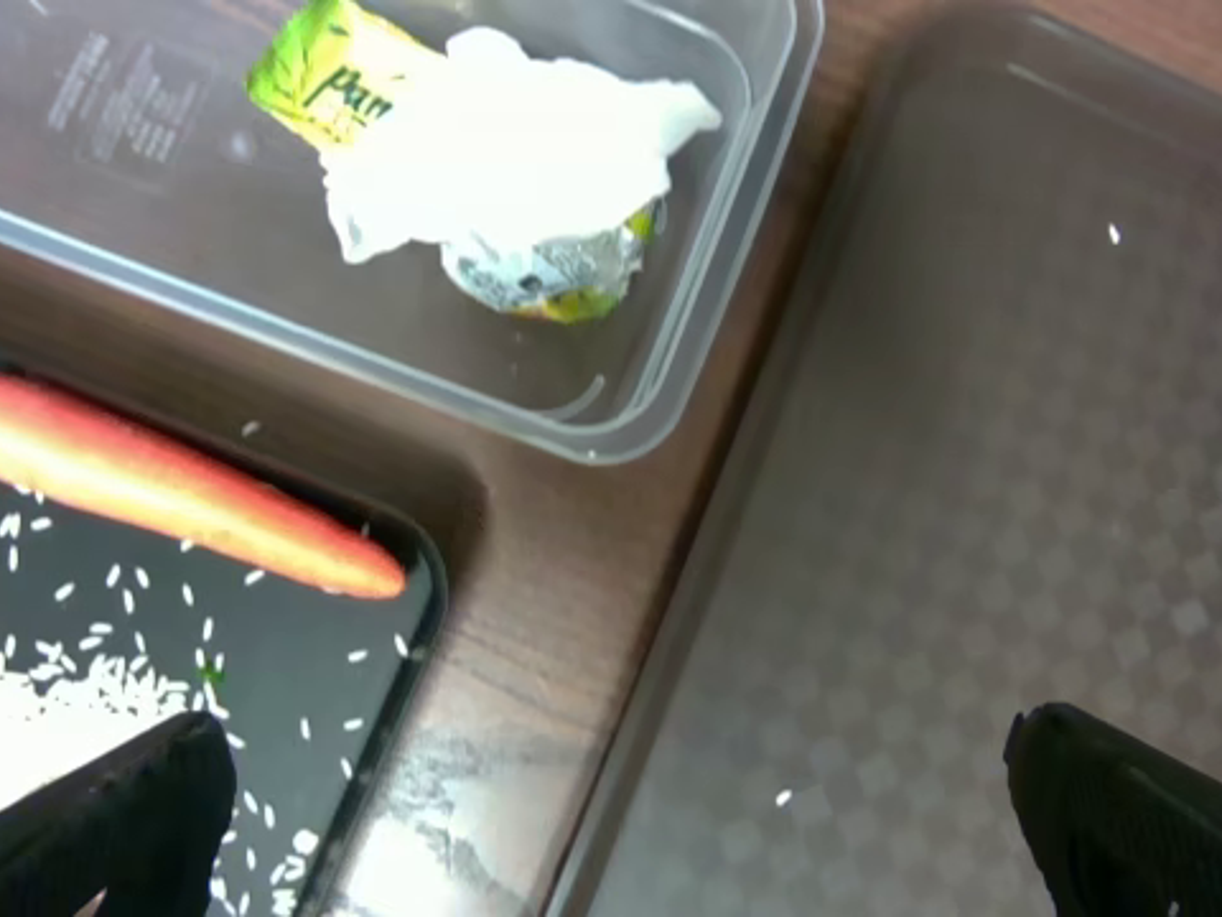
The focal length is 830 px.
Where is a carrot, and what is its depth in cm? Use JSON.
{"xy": [49, 444], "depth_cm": 22.9}
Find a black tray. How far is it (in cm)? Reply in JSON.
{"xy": [288, 632], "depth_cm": 25.6}
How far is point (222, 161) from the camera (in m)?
0.27
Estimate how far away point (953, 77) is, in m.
0.30
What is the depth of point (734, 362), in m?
0.28
